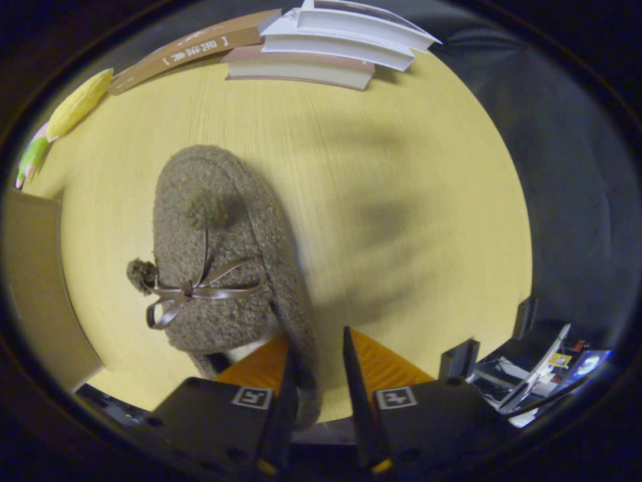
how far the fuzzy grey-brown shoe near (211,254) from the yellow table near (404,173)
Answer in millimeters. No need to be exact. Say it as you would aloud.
one hundred eighty-four millimetres
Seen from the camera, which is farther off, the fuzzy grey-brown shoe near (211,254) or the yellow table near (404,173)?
the yellow table
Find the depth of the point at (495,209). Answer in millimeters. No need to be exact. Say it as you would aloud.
two hundred sixteen millimetres
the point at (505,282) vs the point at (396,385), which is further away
the point at (505,282)
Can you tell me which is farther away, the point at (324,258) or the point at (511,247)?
the point at (511,247)
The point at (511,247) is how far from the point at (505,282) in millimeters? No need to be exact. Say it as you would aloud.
fifty-seven millimetres
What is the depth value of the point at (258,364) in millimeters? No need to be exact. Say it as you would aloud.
ninety-one millimetres
